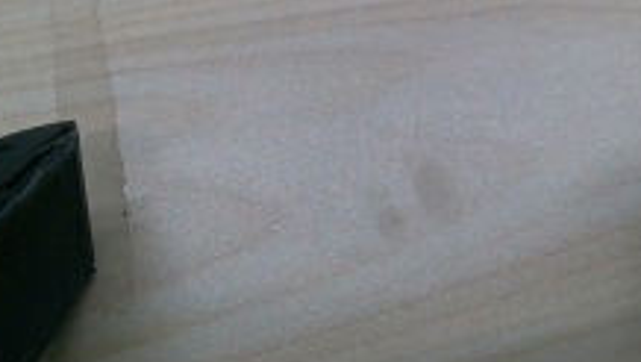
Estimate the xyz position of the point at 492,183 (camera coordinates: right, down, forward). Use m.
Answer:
(0.028, 0.000, 0.105)

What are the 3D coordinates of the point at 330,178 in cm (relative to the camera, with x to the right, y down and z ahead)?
(0.2, -0.1, 10.6)

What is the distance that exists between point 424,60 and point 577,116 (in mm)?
28

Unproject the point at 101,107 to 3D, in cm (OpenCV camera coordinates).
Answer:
(-3.8, -1.3, 11.1)

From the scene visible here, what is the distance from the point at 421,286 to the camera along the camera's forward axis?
100 mm

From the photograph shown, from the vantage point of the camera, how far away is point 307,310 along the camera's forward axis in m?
0.099

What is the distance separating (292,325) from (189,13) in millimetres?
60

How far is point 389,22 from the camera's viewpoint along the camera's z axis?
0.381 feet

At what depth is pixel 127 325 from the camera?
0.099 m

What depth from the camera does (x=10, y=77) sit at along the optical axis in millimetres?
114

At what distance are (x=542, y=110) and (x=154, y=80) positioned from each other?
0.225 feet

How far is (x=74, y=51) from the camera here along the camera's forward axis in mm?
115

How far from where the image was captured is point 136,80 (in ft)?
0.371

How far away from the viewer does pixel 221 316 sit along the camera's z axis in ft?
0.325

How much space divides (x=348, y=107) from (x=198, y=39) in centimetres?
3.1

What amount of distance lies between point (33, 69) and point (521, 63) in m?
0.088

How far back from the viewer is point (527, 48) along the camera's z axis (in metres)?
0.114
